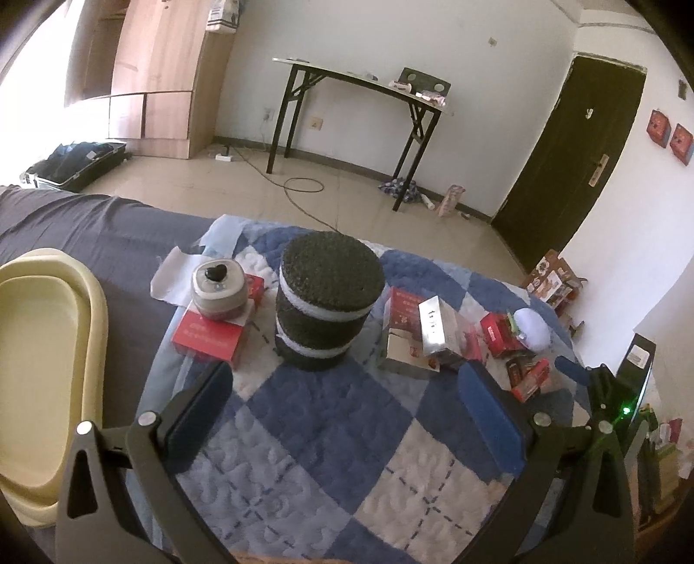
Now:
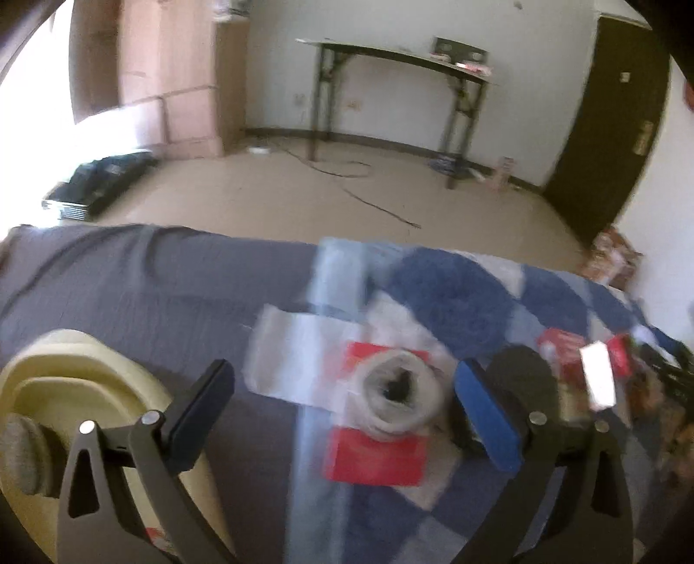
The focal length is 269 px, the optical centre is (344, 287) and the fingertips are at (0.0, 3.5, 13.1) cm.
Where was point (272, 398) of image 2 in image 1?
[162, 301]
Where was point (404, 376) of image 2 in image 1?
[221, 268]
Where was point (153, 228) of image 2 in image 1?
[115, 198]
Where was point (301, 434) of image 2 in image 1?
[171, 321]
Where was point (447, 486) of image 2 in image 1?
[263, 384]
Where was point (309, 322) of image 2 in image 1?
[196, 259]
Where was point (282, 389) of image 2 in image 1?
[170, 297]
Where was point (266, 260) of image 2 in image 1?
[184, 223]
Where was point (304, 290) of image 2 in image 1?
[199, 240]
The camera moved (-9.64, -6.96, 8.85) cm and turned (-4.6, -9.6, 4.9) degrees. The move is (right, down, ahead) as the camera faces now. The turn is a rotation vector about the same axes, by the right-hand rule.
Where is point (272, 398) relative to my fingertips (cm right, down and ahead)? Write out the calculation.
Match in image 1: (162, 301)
Lens distortion: large, but it mostly cancels out here
With the camera's turn undone = (162, 301) rotated by (4.6, 9.6, -4.9) degrees = (223, 291)
Disparity in y = 291 - 398 = -107 px
Pixels from centre = 291 - 287 = 4 px
Depth = (focal length * move down - pixels from centre * move ahead) / disparity = (269 * (-6.96) - 4 * 8.85) / (-107) = (-1872.24 - 35.4) / (-107) = -1907.64 / (-107) = 17.8 cm
Right of the camera ~ -5.3 cm
Down from the camera ~ 8.0 cm
From the fingertips = (right, down, depth) - fingertips = (-5.3, 8.0, 17.8) - (0.0, 3.5, 13.1) = (-5.3, 4.5, 4.7) cm
Is that point where the fingertips would close? no
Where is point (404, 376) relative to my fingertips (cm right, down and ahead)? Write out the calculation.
Match in image 1: (221, 268)
Lens distortion: too large to triangulate
Estimated depth ~ 13.4 cm
Right of the camera ~ 3.1 cm
Down from the camera ~ 4.7 cm
From the fingertips = (right, down, depth) - fingertips = (3.1, 4.7, 13.4) - (0.0, 3.5, 13.1) = (3.1, 1.2, 0.3) cm
Is that point where the fingertips would close? maybe
